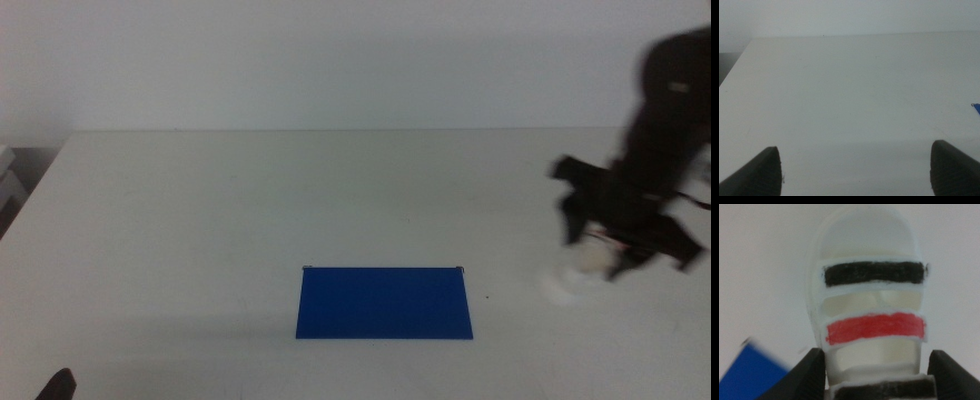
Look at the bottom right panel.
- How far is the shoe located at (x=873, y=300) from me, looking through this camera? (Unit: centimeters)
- The camera is 10.4 centimeters from the shoe located at (x=873, y=300).
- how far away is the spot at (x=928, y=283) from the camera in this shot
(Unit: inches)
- It's about 8.7 inches away.
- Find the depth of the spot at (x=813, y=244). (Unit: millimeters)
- It's roughly 222 millimeters from the lens.
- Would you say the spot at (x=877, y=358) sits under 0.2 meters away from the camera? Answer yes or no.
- yes
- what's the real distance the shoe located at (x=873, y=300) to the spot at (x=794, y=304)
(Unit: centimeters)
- I get 14.7 centimeters.
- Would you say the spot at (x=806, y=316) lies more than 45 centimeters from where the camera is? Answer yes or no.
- no
